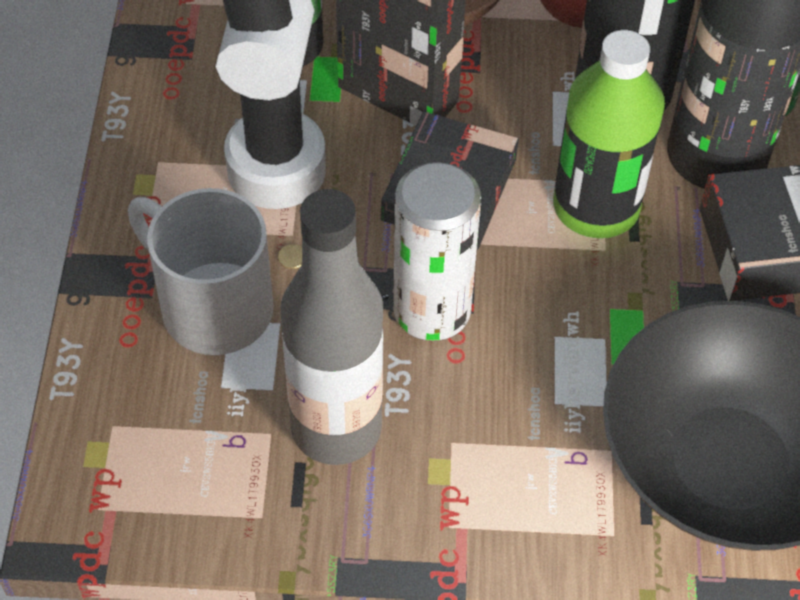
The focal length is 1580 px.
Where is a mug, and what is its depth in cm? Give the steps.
Location: (206, 251)
Endpoints: (192, 190), (215, 354)
Apparent span = √((215 − 192)² + (354 − 190)²) = 166 px
Physical span ≈ 11.2 cm
Distance from the camera = focal length × physical span / apparent span = 1580 × 11.2 / 166 = 106.6 cm
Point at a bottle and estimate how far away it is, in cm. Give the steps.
Location: (332, 337)
Endpoints: (282, 327), (382, 327)
Apparent span = 382 − 282 = 100 px
Physical span ≈ 5.8 cm
Distance from the camera = focal length × physical span / apparent span = 1580 × 5.8 / 100 = 91.6 cm
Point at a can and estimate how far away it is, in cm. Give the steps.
Location: (435, 250)
Endpoints: (394, 250), (475, 252)
Apparent span = √((475 − 394)² + (252 − 250)²) = 81 px
Physical span ≈ 5.2 cm
Distance from the camera = focal length × physical span / apparent span = 1580 × 5.2 / 81 = 101.4 cm
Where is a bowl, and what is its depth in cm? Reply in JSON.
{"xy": [713, 422], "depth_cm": 103.6}
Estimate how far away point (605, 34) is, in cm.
112.0
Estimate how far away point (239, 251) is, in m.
1.085
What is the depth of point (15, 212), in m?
2.269
